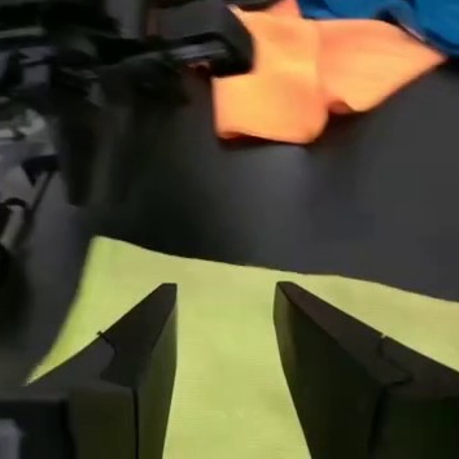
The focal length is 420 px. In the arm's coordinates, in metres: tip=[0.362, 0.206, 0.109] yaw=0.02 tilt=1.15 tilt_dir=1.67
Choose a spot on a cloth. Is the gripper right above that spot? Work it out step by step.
Cloth: pixel (232, 420)
Where the gripper would land: (253, 443)
Error right in the image ≈ -0.009 m
Error up in the image ≈ 0.011 m
Image right, in the arm's axes = (cos(yaw), sin(yaw)) = (cos(0.02), sin(0.02)) = (1.000, 0.020)
Image up, in the arm's axes = (-sin(yaw), cos(yaw)) = (-0.020, 1.000)
Move = error right × image right + error up × image up = -0.009 × (1.000, 0.020) + 0.011 × (-0.020, 1.000) = (-0.009, 0.011) m
Goal = tip + move = (0.362, 0.206) + (-0.009, 0.011) = (0.353, 0.217) m
Length of the move = √((-0.009)² + 0.011²) = 0.014 m
Lined up (within 0.02 m)? 0.014 < 0.02, so yes
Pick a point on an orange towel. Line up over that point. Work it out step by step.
Orange towel: pixel (333, 64)
Where the gripper would land: (253, 443)
Error right in the image ≈ 0.111 m
Error up in the image ≈ 0.315 m
Image right, in the arm's axes = (cos(yaw), sin(yaw)) = (cos(0.02), sin(0.02)) = (1.000, 0.020)
Image up, in the arm's axes = (-sin(yaw), cos(yaw)) = (-0.020, 1.000)
Move = error right × image right + error up × image up = 0.111 × (1.000, 0.020) + 0.315 × (-0.020, 1.000) = (0.105, 0.317) m
Goal = tip + move = (0.362, 0.206) + (0.105, 0.317) = (0.467, 0.523) m
Length of the move = √(0.105² + 0.317²) = 0.334 m
Lined up before the move (within 0.02 m)? 0.334 ≥ 0.02, so no
